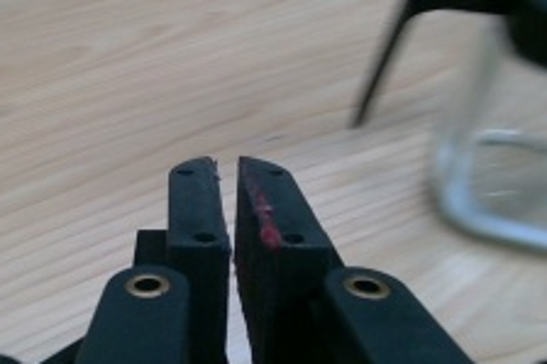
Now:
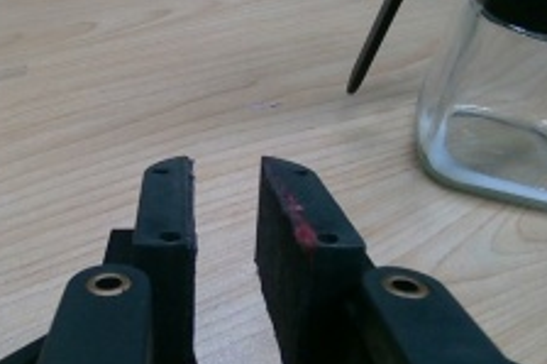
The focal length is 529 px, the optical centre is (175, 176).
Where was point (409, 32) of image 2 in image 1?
[429, 38]
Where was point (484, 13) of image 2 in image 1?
[504, 47]
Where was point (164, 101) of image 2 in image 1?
[154, 139]
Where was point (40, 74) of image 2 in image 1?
[23, 113]
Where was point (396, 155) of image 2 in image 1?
[410, 195]
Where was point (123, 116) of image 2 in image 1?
[107, 160]
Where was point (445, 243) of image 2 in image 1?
[465, 308]
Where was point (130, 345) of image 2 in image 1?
on the gripper
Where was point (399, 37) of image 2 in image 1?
[418, 44]
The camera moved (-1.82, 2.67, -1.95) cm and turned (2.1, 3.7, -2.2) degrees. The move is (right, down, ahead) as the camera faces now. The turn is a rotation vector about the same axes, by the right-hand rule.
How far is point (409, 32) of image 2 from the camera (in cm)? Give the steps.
Match in image 1: (429, 38)
Lens distortion: small
Without the rotation = (429, 38) rotated by (-2.1, -3.7, 2.2) degrees = (391, 71)
Disparity in y = 71 - 32 = 39 px
Pixels from centre = 71 - 176 = -105 px
Depth = (focal length · move down - pixels from centre · move ahead) / disparity = (529 · 2.67 - (-105) · (-1.95)) / 39 = (1412.43 - 204.75) / 39 = 1207.68 / 39 = 31.0 cm
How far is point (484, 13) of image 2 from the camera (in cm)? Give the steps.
Match in image 1: (504, 47)
Lens distortion: small
Without the rotation = (504, 47) rotated by (-2.1, -3.7, 2.2) degrees = (460, 83)
Disparity in y = 83 - 13 = 70 px
Pixels from centre = 83 - 176 = -93 px
Depth = (focal length · move down - pixels from centre · move ahead) / disparity = (529 · 2.67 - (-93) · (-1.95)) / 70 = (1412.43 - 181.35) / 70 = 1231.08 / 70 = 17.6 cm
